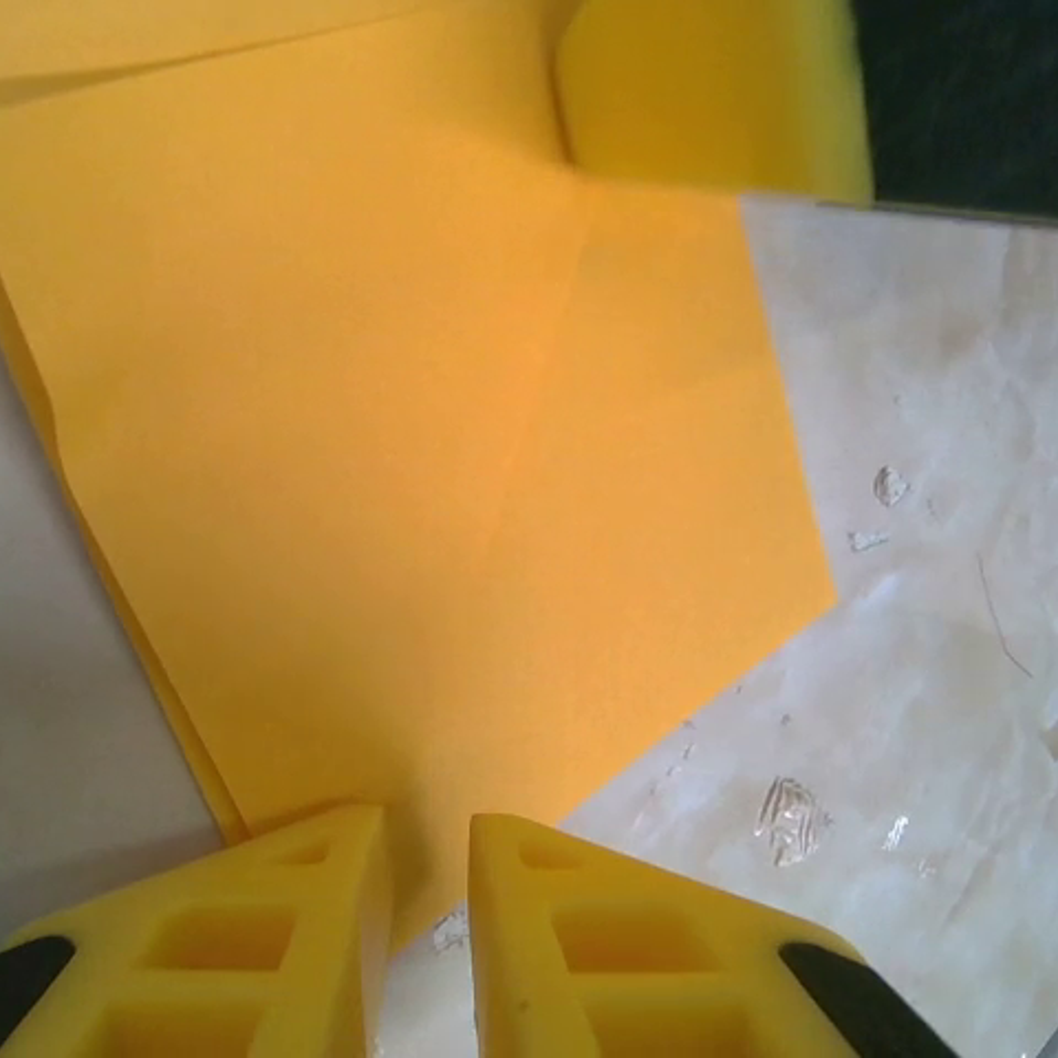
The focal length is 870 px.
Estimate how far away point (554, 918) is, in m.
0.068
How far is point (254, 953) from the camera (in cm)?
7.2
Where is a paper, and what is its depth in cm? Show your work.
Position in the image: (411, 413)
Endpoints: (265, 49), (597, 783)
Apparent span = √((597 − 265)² + (783 − 49)²) = 806 px
True span ≈ 9.2 cm
Distance = focal length × true span ÷ apparent span = 870 × 9.2 ÷ 806 = 9.9 cm
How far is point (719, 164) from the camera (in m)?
0.078
